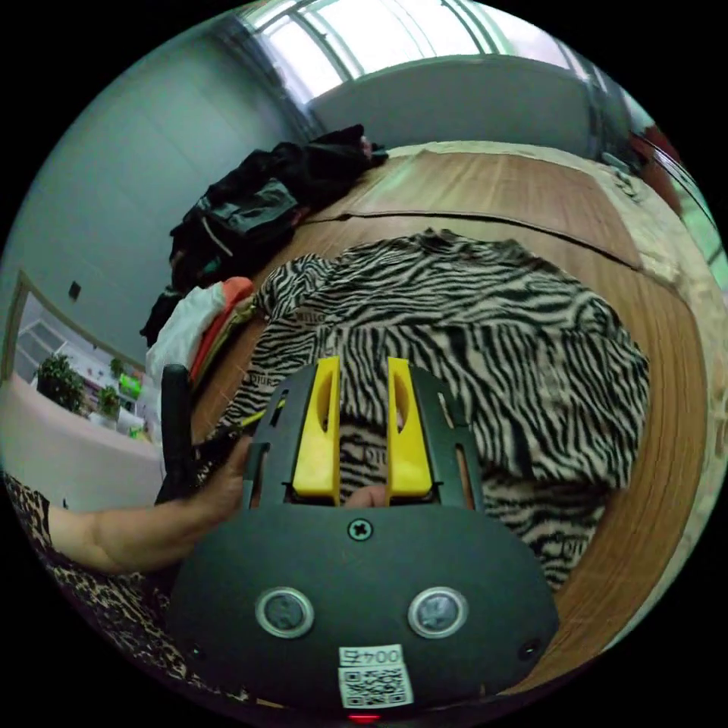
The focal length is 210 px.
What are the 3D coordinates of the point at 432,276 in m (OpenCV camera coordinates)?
(0.109, -0.155, 0.319)

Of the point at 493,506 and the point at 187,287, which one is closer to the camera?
the point at 493,506

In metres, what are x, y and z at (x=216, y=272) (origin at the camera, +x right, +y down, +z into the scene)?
(-0.570, -0.374, 0.638)

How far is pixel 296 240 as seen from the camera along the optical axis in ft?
1.942

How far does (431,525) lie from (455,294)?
12.17 inches

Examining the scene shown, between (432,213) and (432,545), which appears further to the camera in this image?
(432,213)

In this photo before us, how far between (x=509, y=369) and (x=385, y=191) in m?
0.648

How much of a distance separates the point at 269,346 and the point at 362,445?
0.839ft

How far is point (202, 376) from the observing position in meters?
0.447

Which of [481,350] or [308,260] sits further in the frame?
[308,260]

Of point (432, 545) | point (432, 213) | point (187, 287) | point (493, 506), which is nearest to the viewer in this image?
point (432, 545)

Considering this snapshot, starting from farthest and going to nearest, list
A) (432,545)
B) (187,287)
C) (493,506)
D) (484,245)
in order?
(187,287), (484,245), (493,506), (432,545)

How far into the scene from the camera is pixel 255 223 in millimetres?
534

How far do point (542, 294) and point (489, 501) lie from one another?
0.933 ft

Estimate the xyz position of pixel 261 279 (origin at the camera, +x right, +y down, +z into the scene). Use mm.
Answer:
(-320, -279, 566)

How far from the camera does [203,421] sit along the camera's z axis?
40.2 centimetres

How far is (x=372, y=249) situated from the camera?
40.3 cm

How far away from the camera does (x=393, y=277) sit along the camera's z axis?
1.153 feet

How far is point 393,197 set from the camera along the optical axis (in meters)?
0.487

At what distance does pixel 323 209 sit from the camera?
2.064 ft

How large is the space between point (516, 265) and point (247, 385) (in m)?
0.520

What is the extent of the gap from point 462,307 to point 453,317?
2.1 cm

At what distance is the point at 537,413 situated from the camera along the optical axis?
0.609 feet
